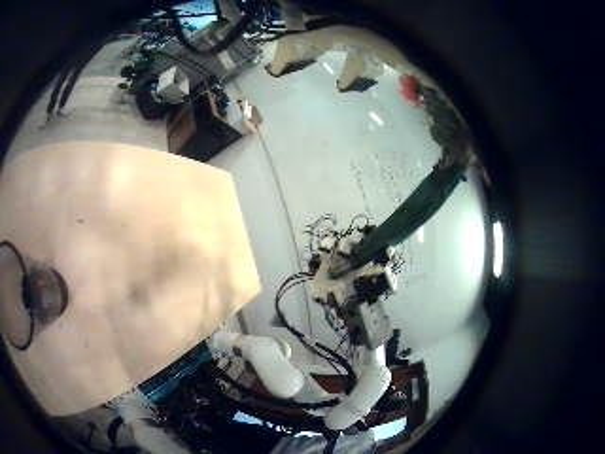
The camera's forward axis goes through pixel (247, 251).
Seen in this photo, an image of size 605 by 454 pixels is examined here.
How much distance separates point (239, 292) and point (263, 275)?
71.0cm

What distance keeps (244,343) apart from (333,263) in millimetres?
417

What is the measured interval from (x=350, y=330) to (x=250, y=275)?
2.156 feet

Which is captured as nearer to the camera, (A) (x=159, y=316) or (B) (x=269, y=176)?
(A) (x=159, y=316)

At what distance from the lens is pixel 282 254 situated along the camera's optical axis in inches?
48.35

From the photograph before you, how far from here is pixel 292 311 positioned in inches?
50.28

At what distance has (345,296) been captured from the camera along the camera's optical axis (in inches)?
7.53

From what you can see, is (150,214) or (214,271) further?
(214,271)

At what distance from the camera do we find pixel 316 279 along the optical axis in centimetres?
24.7

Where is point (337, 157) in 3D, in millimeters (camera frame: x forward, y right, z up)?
(823, 686, 709)

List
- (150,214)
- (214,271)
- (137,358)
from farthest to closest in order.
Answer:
(214,271), (150,214), (137,358)

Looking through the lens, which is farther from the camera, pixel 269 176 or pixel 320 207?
pixel 269 176

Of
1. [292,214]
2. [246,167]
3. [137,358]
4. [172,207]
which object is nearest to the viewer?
[137,358]

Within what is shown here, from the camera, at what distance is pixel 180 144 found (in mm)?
1080

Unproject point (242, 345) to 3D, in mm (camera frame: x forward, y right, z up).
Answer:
(453, -13, -339)

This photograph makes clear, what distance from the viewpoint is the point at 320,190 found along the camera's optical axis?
0.953 meters

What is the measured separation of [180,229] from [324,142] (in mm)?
1205

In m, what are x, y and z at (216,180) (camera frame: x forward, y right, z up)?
(0.690, -0.159, 0.375)

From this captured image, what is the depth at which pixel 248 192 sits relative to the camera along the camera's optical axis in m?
1.277

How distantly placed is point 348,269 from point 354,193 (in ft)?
3.249

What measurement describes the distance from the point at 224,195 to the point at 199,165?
0.202 meters

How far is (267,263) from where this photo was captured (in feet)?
4.336

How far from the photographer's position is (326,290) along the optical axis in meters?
0.217
